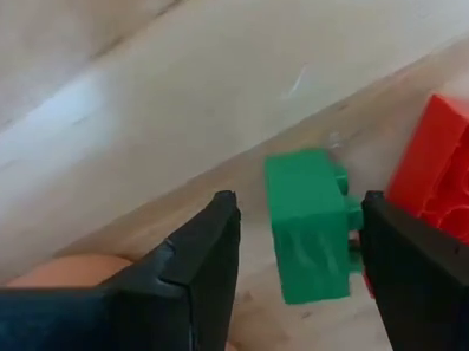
1. In a left-to-right scan of the image, is the green block near (x=316, y=214) met before or after the midpoint?
after
2. Would the green block near (x=316, y=214) be cut away before the middle if you cropped the photo bit by bit from its left side?
no
